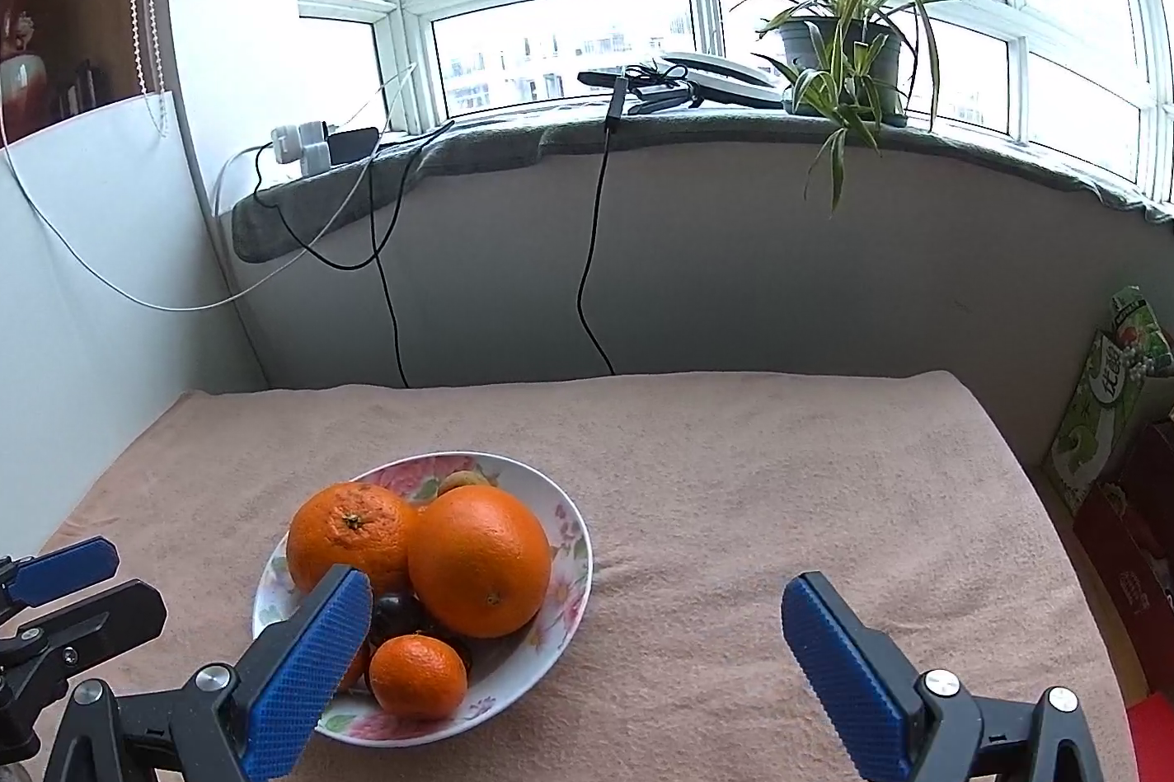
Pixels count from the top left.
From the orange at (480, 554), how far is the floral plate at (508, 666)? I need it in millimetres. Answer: 52 mm.
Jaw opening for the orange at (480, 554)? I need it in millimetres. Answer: 64 mm.
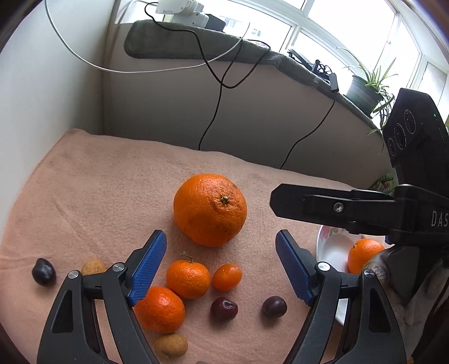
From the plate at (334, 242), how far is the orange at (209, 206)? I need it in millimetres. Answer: 207 mm.
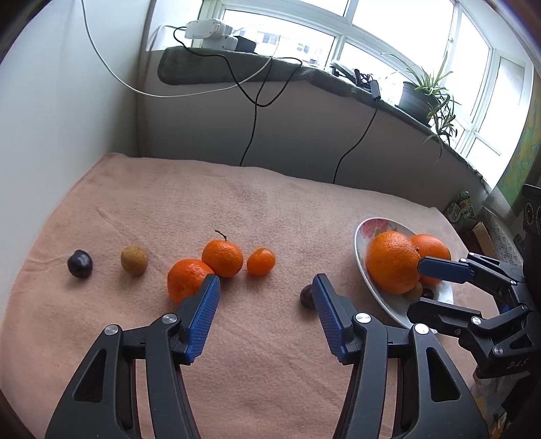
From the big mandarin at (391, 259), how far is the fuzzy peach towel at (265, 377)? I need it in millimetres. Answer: 157 mm.
